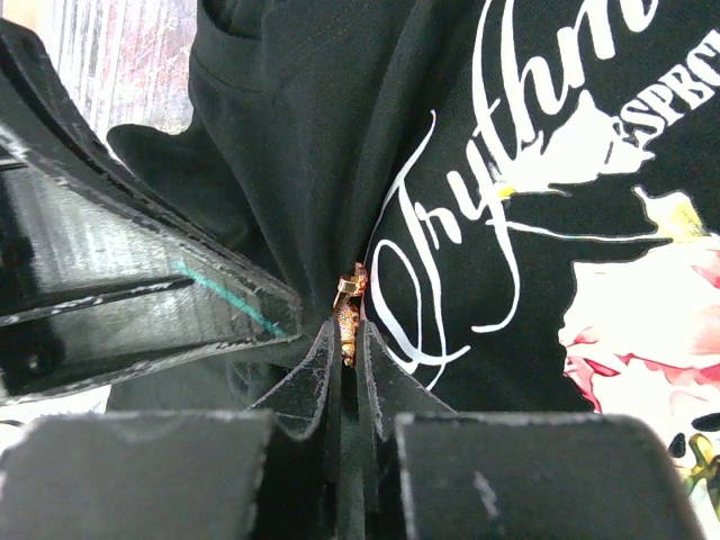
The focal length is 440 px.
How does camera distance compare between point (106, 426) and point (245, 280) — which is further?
point (245, 280)

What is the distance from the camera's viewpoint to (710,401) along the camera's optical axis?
97mm

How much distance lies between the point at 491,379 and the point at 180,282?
9.5cm

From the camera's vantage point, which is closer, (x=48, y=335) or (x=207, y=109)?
(x=48, y=335)

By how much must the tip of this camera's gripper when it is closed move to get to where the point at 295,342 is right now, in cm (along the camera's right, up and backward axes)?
(-2.2, -0.6, -1.6)

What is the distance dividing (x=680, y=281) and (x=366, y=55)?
122mm

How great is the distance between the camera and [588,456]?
0.105ft

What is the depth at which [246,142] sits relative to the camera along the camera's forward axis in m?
0.206

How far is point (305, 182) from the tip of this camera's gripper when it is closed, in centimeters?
6.1

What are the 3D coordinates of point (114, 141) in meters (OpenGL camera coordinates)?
(-0.120, 0.064, -0.215)

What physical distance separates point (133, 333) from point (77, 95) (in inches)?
14.33

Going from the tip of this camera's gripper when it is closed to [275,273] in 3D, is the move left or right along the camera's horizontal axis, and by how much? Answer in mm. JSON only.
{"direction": "left", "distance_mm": 32}

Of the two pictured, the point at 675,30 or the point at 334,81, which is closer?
the point at 675,30

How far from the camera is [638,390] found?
106 mm

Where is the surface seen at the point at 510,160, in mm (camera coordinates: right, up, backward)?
(43, 32, -124)

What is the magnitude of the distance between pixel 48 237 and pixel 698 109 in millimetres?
160

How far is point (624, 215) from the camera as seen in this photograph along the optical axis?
106mm

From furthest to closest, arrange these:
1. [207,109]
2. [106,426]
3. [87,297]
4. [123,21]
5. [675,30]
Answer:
[123,21] → [207,109] → [87,297] → [675,30] → [106,426]

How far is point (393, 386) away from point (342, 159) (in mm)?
96

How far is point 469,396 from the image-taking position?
13.6cm

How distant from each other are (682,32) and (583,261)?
55mm

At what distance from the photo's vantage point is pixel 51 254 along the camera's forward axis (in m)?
0.117

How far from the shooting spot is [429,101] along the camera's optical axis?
141mm

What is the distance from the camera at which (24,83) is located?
11.7cm

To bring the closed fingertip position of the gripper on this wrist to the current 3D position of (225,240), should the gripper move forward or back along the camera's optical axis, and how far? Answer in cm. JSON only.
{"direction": "forward", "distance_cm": 4.9}

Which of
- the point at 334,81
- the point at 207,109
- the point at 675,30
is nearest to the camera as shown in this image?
the point at 675,30

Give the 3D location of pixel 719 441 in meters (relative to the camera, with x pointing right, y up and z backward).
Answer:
(0.080, -0.038, -0.096)
